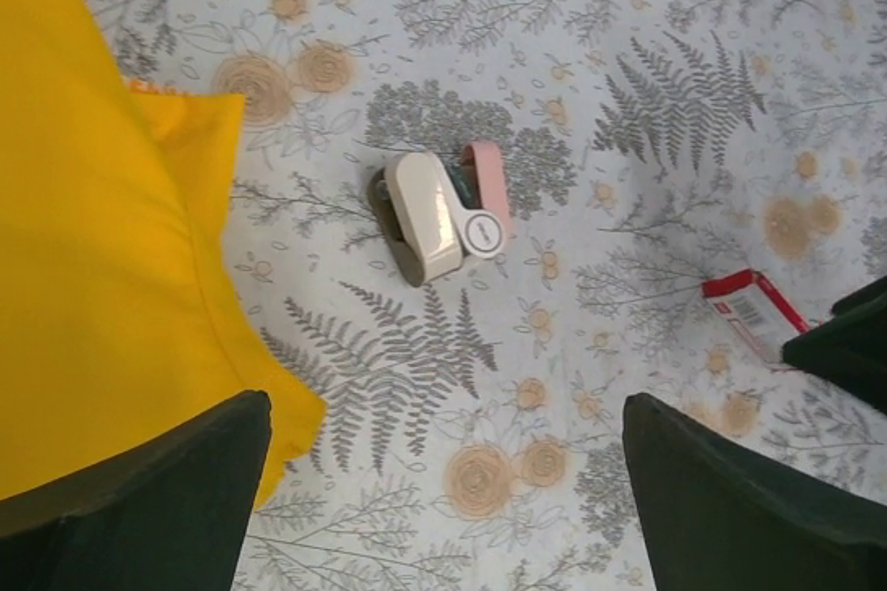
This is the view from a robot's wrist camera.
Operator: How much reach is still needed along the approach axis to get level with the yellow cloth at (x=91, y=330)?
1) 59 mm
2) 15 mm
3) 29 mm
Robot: 1
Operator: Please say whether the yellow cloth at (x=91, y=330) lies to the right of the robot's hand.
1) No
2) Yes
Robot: 1
